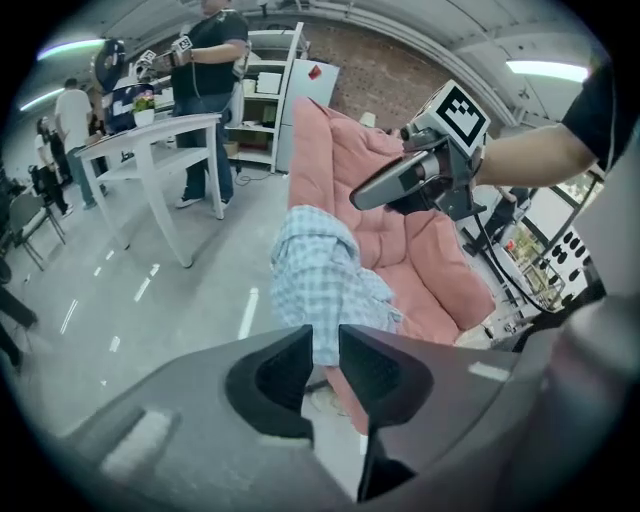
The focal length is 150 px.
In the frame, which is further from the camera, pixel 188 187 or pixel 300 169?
pixel 188 187

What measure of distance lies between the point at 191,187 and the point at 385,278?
1.676 meters

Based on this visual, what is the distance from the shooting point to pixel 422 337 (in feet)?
1.287

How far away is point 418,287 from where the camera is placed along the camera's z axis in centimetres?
51.7

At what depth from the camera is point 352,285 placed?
0.245 meters

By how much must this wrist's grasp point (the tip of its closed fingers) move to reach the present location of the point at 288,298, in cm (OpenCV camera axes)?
(-6.6, 2.6, 13.0)

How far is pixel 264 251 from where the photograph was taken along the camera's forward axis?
1009 mm

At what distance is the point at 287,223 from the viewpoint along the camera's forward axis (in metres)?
0.272

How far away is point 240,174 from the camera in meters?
1.734

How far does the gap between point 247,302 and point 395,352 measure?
2.769ft

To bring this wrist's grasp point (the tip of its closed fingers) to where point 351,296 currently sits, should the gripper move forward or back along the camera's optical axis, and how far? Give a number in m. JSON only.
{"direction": "forward", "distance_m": 0.124}

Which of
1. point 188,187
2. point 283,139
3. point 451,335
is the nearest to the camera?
point 451,335

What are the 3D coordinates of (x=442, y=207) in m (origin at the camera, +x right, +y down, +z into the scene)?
(0.154, -0.056, 0.162)

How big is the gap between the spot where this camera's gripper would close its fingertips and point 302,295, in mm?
121

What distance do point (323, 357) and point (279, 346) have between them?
144 millimetres

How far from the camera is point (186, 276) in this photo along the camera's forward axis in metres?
0.712

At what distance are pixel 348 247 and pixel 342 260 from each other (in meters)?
0.057

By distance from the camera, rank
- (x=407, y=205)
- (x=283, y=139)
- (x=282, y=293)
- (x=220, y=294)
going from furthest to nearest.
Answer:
(x=283, y=139), (x=220, y=294), (x=282, y=293), (x=407, y=205)

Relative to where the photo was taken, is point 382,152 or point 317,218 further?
point 382,152

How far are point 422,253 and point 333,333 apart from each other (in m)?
0.517

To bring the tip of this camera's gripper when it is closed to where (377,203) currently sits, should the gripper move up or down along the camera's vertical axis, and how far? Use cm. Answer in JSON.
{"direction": "up", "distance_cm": 10.7}

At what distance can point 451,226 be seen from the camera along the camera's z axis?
49.8cm

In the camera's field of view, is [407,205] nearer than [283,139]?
Yes

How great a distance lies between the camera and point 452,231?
0.493 meters

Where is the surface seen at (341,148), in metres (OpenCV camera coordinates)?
(0.054, -0.310, 0.405)

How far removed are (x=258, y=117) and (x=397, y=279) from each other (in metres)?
2.768

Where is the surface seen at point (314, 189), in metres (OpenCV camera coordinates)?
(-0.019, -0.127, 0.300)
